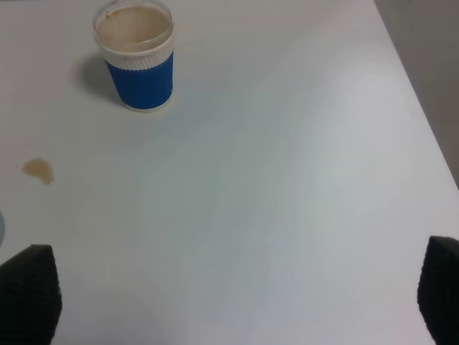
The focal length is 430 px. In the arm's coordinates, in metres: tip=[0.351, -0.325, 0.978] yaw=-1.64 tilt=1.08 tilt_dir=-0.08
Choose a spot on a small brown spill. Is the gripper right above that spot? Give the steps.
Small brown spill: at (38, 170)
Going straight down, the gripper lands: below the picture
Gap right in the picture ≈ -0.178 m
Gap up in the picture ≈ 0.212 m
Picture right, in the arm's axes = (cos(yaw), sin(yaw)) = (cos(-1.64), sin(-1.64)) = (-0.069, -0.998)
Picture up, in the arm's axes = (-sin(yaw), cos(yaw)) = (0.998, -0.069)
Move = gap right * picture right + gap up * picture up = -0.178 * (-0.069, -0.998) + 0.212 * (0.998, -0.069) = (0.224, 0.163) m
Goal = tip + move = (0.351, -0.325) + (0.224, 0.163) = (0.575, -0.162) m
Distance to move = sqrt(0.224^2 + 0.163^2) = 0.277 m
Lined up (within 0.02 m)? 0.277 >= 0.02, so no
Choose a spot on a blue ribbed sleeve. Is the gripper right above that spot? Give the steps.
Blue ribbed sleeve: at (143, 86)
Going straight down, the gripper lands: below the picture
Gap right in the picture ≈ -0.083 m
Gap up in the picture ≈ 0.289 m
Picture right, in the arm's axes = (cos(yaw), sin(yaw)) = (cos(-1.64), sin(-1.64)) = (-0.069, -0.998)
Picture up, in the arm's axes = (-sin(yaw), cos(yaw)) = (0.998, -0.069)
Move = gap right * picture right + gap up * picture up = -0.083 * (-0.069, -0.998) + 0.289 * (0.998, -0.069) = (0.294, 0.063) m
Goal = tip + move = (0.351, -0.325) + (0.294, 0.063) = (0.645, -0.262) m
Distance to move = sqrt(0.294^2 + 0.063^2) = 0.301 m
Lined up (within 0.02 m)? 0.301 >= 0.02, so no
